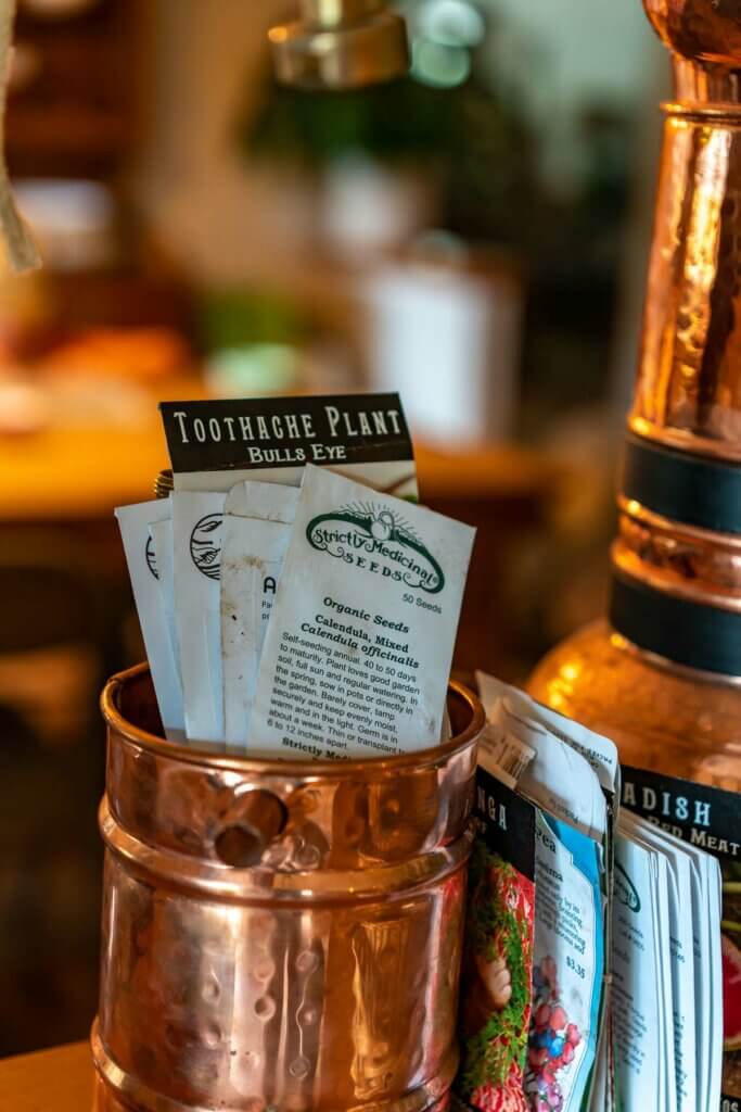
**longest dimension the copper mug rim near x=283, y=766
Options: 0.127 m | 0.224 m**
0.127 m

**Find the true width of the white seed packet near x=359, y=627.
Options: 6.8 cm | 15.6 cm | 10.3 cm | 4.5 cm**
6.8 cm

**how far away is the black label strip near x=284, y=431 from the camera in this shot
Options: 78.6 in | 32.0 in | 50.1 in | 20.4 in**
32.0 in

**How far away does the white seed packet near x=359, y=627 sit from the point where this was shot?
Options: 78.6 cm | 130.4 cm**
78.6 cm

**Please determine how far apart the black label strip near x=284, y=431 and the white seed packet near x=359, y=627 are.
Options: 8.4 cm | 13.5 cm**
8.4 cm

